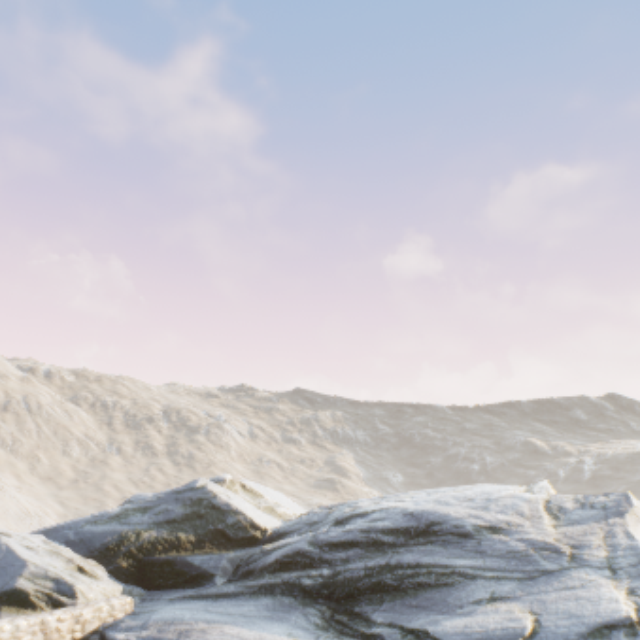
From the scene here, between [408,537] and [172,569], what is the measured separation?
26.9 feet

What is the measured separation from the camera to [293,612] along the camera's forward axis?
51.0ft

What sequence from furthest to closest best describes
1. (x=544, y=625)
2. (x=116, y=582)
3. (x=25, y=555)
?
(x=116, y=582)
(x=25, y=555)
(x=544, y=625)

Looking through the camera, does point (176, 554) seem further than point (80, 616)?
Yes

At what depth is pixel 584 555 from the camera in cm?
1548

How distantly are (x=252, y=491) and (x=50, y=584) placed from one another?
11798 millimetres

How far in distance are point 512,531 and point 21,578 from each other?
45.9 ft

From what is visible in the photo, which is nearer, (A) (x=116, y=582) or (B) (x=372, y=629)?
(B) (x=372, y=629)

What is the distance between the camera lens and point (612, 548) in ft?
51.7

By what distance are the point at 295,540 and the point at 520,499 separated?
7.26m

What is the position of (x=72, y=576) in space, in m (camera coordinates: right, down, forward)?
(-7.46, 7.80, 16.70)

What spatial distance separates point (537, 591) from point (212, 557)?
1038cm

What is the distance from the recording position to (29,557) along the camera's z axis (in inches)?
649

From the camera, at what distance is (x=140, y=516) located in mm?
21118

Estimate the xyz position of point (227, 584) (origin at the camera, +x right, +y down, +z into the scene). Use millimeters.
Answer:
(-3045, 8688, 18507)

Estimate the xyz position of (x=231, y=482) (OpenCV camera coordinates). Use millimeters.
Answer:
(-3944, 7233, 25351)

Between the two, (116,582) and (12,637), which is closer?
(12,637)

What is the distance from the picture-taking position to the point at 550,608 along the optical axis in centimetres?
1333

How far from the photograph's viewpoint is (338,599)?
1639 cm

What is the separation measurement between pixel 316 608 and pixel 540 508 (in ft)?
25.2

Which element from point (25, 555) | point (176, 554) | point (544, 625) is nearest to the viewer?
point (544, 625)

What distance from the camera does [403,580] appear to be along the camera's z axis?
52.6 feet

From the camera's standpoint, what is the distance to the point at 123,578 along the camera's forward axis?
19658mm
